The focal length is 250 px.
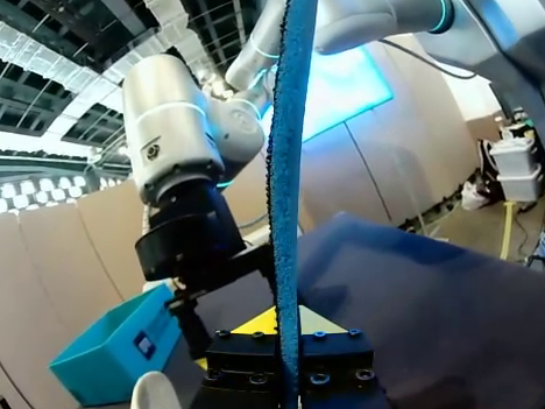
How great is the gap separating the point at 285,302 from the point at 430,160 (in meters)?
2.584

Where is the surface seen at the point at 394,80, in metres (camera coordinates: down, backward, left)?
(-1.220, -1.968, -1.156)

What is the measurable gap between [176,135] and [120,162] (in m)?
7.247

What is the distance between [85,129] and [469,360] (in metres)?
6.787

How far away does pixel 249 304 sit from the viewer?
58.8cm

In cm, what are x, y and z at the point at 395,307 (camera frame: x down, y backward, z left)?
(15.0, -30.5, -17.8)

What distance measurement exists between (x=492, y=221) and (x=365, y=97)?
4.642ft

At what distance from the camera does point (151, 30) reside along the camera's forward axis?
3.165 metres

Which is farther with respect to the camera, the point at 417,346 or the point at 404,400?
the point at 417,346

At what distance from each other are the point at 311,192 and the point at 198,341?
6.569 feet

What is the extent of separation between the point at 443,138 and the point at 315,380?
275.4cm

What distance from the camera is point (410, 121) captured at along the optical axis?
2.019 metres

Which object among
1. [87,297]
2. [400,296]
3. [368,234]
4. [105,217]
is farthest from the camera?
[105,217]

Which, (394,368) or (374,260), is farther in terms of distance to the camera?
(374,260)

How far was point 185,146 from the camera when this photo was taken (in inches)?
8.61

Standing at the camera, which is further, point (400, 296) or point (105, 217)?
point (105, 217)

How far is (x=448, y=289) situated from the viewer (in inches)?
10.32

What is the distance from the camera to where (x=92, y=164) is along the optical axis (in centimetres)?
561.5

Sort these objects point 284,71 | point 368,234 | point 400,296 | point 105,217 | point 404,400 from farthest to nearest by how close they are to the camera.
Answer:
point 105,217
point 368,234
point 400,296
point 404,400
point 284,71

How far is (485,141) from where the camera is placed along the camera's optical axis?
5.934 ft

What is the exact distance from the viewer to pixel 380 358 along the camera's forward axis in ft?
0.756

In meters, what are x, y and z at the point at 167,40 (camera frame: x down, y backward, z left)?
(-3.011, -3.486, 1.987)

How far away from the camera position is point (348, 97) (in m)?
1.668
